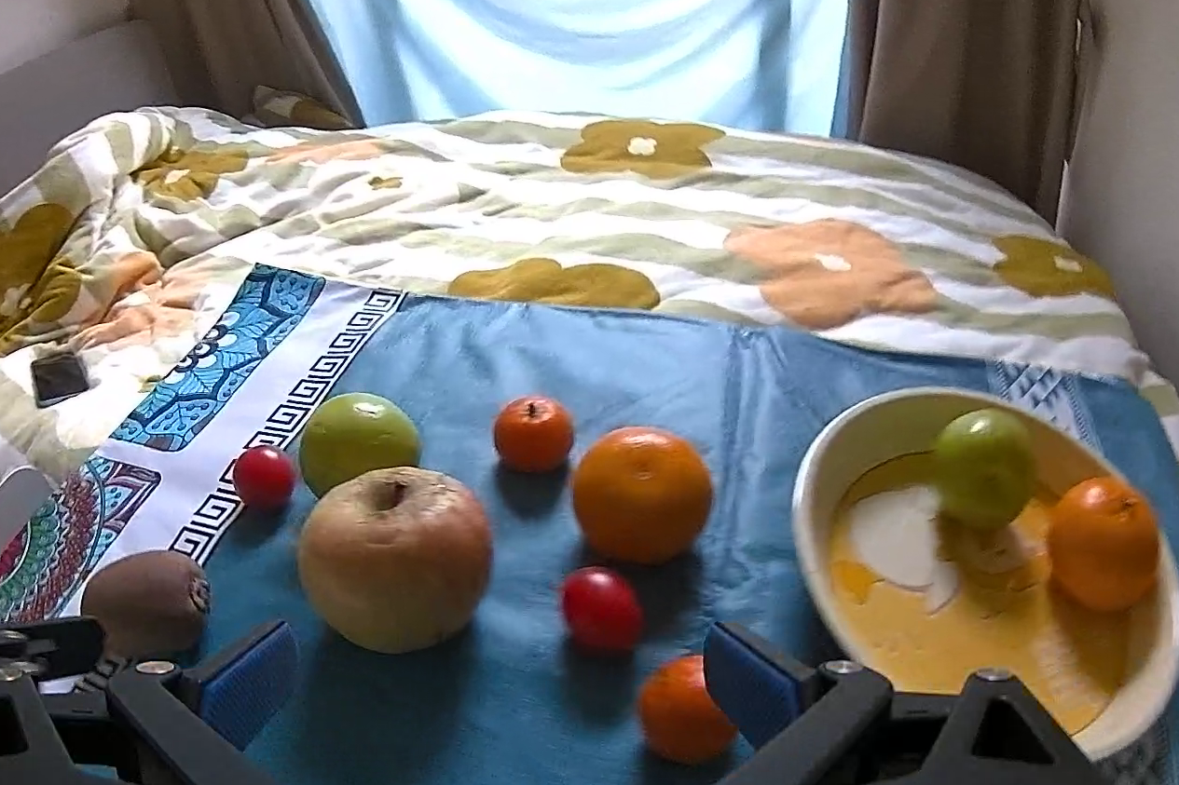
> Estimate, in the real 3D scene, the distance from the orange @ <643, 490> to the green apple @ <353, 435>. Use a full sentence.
In the real scene, the orange @ <643, 490> and the green apple @ <353, 435> are separated by 0.127 meters, point to point.
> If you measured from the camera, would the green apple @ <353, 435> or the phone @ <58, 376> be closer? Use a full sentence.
In the comparison between the green apple @ <353, 435> and the phone @ <58, 376>, the closer to the camera is the green apple.
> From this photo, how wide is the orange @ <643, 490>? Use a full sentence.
A grasp on the orange @ <643, 490> requires a jaw opening of about 0.056 meters.
